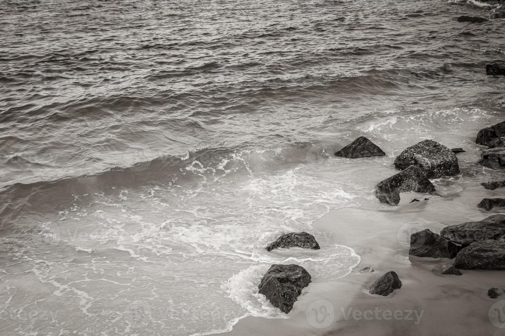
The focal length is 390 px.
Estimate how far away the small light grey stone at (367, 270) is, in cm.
604.7
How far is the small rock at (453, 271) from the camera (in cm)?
553.1
